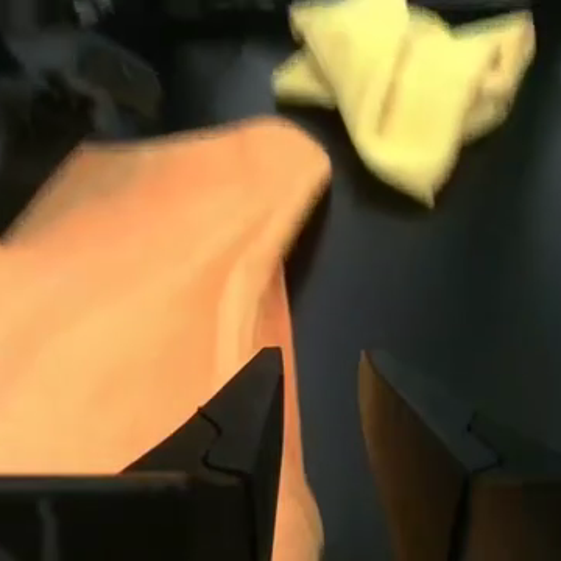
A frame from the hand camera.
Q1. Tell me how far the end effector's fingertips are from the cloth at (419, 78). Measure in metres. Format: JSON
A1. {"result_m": 0.245}

